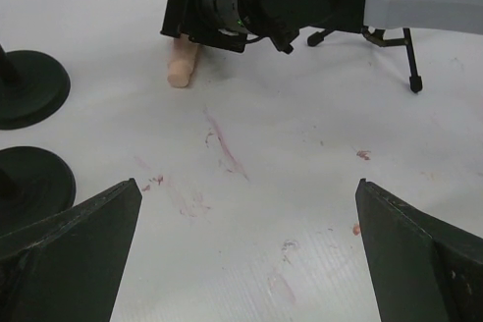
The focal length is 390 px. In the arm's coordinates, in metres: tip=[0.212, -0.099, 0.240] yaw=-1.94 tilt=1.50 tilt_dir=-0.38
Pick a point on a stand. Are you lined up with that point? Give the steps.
Stand: pixel (13, 187)
Spot straight below the gripper: (232, 316)
Error right in the picture ~ -0.210 m
Error up in the picture ~ 0.102 m
Picture right, in the arm's axes = (cos(yaw), sin(yaw)) = (cos(-1.94), sin(-1.94)) = (-0.361, -0.933)
Picture up, in the arm's axes = (-sin(yaw), cos(yaw)) = (0.933, -0.361)
Move = error right * picture right + error up * picture up = -0.210 * (-0.361, -0.933) + 0.102 * (0.933, -0.361) = (0.171, 0.159) m
New position = tip + move = (0.212, -0.099) + (0.171, 0.159) = (0.383, 0.060) m
Distance to move = sqrt(0.171**2 + 0.159**2) = 0.233 m
Lined up (within 0.02 m)? 0.233 >= 0.02, so no
